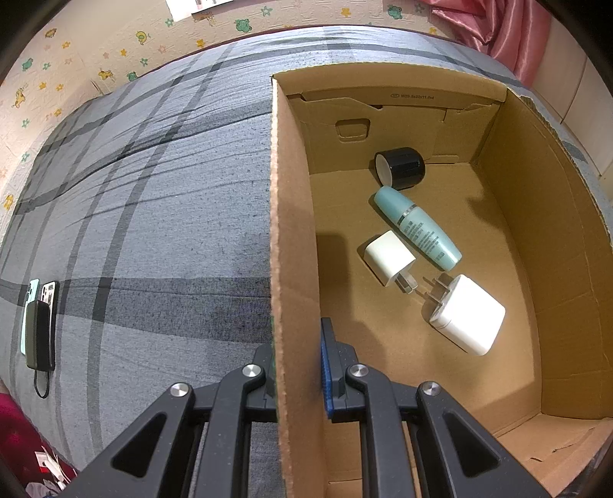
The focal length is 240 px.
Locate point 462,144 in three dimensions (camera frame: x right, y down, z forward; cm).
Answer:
(16.8, -12.6, 18.2)

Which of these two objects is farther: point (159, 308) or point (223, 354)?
point (159, 308)

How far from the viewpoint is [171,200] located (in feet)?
0.800

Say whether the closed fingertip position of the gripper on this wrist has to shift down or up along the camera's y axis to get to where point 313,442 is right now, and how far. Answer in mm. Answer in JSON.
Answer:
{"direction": "down", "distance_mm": 34}

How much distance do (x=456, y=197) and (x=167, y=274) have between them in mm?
296

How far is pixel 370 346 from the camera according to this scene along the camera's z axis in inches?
6.34

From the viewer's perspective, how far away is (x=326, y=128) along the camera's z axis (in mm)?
177

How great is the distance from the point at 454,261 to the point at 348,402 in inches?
5.49

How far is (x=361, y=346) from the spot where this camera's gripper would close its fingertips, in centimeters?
5.9

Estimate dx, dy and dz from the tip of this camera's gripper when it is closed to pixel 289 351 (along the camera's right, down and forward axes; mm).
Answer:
(-4, -8, -60)

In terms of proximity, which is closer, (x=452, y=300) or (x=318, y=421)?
(x=318, y=421)

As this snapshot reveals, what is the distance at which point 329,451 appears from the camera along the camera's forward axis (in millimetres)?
132

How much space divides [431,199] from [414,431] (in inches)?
7.93

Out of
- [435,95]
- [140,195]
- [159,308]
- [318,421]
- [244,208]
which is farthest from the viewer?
[140,195]

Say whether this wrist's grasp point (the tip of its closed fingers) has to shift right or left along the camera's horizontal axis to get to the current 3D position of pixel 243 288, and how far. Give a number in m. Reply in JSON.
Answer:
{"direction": "left", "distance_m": 0.048}

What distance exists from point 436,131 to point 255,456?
0.320m

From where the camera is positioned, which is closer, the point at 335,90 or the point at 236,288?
the point at 335,90

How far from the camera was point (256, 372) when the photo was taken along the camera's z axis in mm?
79

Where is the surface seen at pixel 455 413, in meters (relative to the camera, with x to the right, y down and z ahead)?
(0.048, 0.047, 0.052)

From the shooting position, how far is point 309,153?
20.3cm

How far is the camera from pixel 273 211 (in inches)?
3.31

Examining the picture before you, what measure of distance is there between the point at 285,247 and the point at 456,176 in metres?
0.226

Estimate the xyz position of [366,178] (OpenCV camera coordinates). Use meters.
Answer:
(0.063, -0.085, 0.216)

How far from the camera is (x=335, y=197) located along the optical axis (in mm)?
212

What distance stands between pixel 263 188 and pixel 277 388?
205mm

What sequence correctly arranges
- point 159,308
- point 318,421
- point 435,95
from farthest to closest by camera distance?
point 159,308 > point 435,95 > point 318,421

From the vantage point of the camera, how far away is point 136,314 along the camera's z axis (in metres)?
0.189
